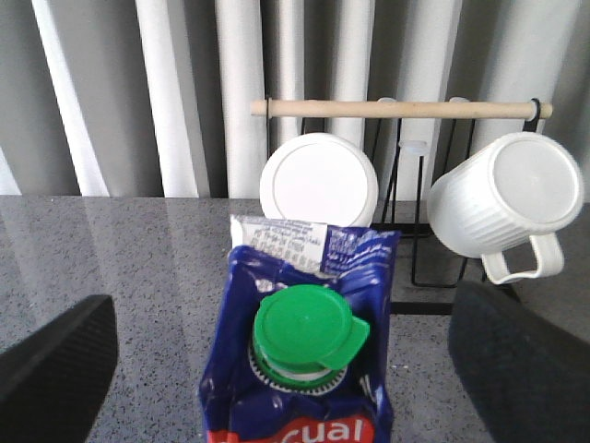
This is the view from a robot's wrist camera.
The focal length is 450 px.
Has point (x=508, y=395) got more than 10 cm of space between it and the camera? No
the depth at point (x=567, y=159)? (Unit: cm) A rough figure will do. 32 cm
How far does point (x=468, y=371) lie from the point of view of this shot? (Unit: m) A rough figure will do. 0.09 m
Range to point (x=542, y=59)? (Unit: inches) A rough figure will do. 18 in
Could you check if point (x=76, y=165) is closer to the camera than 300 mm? No
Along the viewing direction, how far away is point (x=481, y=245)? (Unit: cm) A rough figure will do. 36 cm
